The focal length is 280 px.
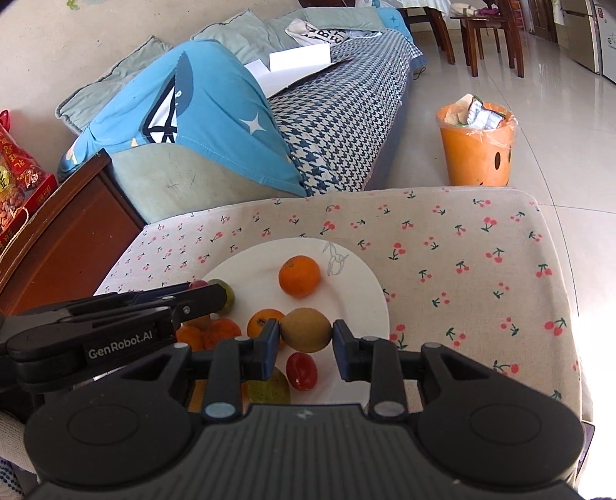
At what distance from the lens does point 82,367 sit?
0.082m

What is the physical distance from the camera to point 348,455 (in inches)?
1.69

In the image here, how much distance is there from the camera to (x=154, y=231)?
443 mm

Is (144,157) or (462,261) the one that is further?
(144,157)

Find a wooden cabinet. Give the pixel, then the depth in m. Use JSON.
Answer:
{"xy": [66, 238], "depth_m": 0.348}

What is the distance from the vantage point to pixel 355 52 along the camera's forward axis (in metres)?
0.871

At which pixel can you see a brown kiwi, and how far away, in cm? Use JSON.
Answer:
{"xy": [305, 327], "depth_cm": 13.5}

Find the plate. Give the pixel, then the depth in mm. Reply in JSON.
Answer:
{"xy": [358, 284], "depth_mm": 207}

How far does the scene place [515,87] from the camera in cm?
109.7

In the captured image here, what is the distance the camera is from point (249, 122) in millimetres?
287

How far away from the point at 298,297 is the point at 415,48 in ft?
5.850

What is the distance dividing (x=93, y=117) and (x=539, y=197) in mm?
1192

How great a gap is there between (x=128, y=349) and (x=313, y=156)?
351mm

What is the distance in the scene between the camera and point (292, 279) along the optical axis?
0.220 m

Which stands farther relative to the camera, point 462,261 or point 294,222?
point 294,222

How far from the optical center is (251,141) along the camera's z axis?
0.976 feet

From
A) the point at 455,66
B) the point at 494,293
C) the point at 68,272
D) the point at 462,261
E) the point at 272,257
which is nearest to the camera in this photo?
the point at 494,293

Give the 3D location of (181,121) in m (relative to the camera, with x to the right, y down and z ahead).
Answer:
(-0.143, -0.161, 0.286)

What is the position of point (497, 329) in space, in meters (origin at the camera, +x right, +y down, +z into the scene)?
(0.126, 0.046, 0.152)

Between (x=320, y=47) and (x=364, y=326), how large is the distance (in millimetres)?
1007
